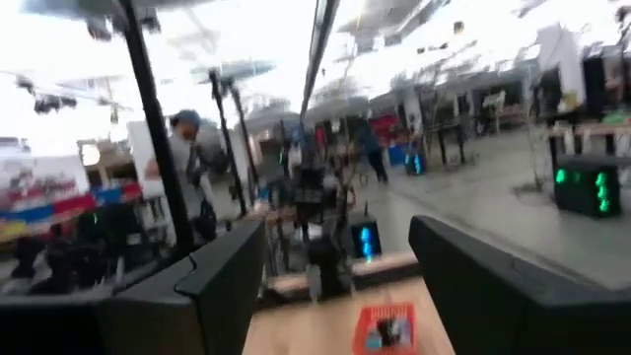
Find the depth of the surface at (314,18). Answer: Approx. 2.92 m
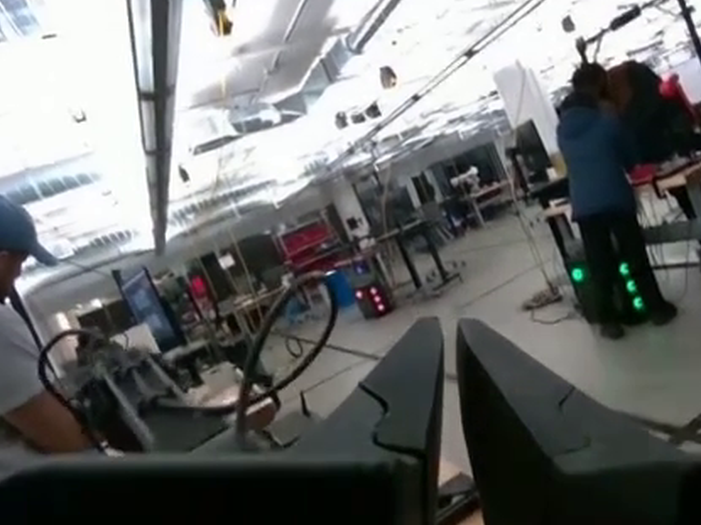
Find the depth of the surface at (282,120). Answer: Approx. 5.48 m
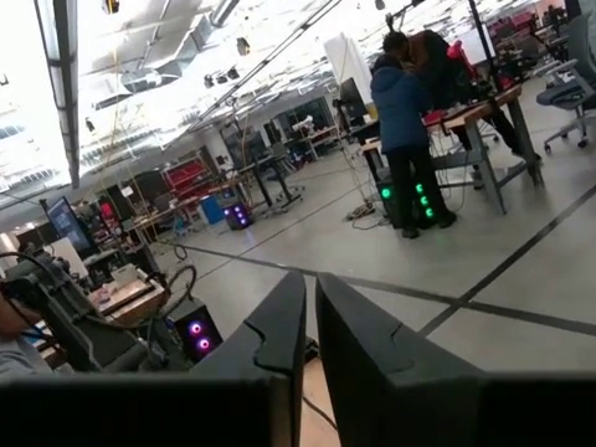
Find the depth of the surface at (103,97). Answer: Approx. 4.75 m
